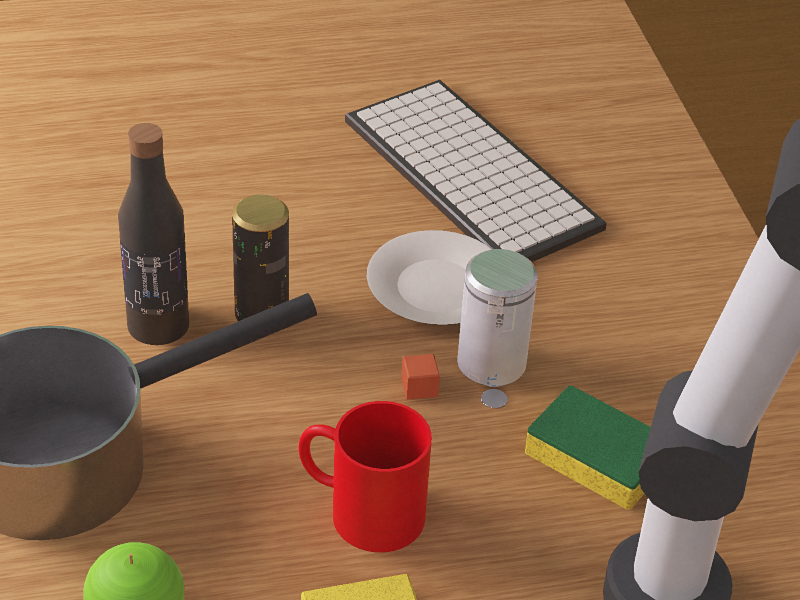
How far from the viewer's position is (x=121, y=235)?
1.607 m

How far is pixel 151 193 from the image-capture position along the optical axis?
1.572 m

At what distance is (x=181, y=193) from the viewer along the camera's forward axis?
6.075 ft

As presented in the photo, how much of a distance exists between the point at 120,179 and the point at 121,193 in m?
0.024

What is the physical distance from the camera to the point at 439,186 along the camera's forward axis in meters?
1.852

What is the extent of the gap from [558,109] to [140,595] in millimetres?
856

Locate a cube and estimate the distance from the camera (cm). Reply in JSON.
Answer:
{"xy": [420, 376], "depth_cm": 162.1}

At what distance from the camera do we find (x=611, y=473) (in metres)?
1.536

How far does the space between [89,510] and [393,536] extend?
260 millimetres

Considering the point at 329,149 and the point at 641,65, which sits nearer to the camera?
the point at 329,149

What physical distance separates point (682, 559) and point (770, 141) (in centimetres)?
177.4

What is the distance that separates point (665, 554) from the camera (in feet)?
4.575

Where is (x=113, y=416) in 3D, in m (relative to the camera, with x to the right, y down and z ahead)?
(-0.262, 0.107, 1.602)

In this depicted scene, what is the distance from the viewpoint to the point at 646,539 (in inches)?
55.43

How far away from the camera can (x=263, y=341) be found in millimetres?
1690

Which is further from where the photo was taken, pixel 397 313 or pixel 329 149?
pixel 329 149

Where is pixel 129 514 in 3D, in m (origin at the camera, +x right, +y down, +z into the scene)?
(-0.235, 0.187, 1.521)

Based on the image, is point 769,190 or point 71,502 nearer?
point 71,502

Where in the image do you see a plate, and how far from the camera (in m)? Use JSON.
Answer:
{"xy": [423, 274], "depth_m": 1.766}
